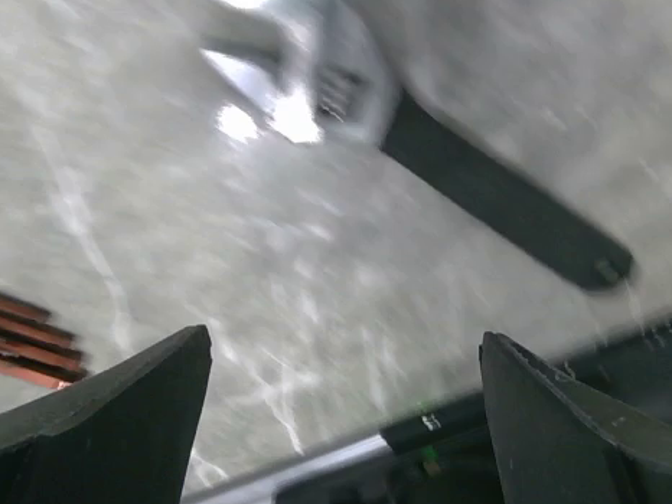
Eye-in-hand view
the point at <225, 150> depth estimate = 7.9 inches
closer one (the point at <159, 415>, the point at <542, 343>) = the point at <159, 415>
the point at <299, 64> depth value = 6.8 inches
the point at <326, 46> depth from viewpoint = 6.7 inches
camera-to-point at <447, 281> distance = 9.3 inches
